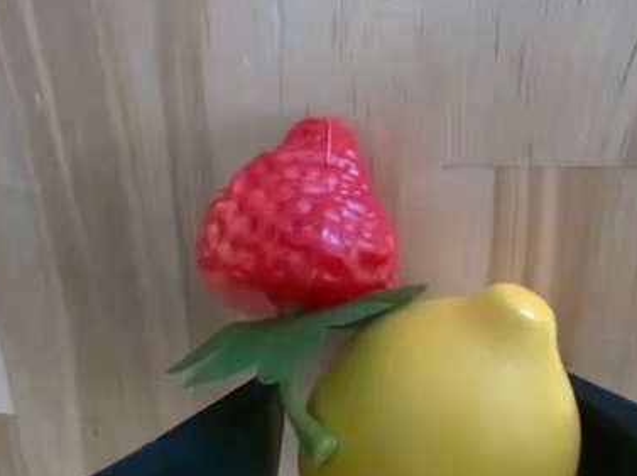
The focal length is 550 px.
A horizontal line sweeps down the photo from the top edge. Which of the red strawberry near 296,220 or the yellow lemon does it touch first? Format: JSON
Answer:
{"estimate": "the red strawberry"}
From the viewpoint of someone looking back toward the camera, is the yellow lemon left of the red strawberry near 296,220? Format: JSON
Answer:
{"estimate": "yes"}
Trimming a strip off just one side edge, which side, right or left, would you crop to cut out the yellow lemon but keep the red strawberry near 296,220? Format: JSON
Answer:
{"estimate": "right"}
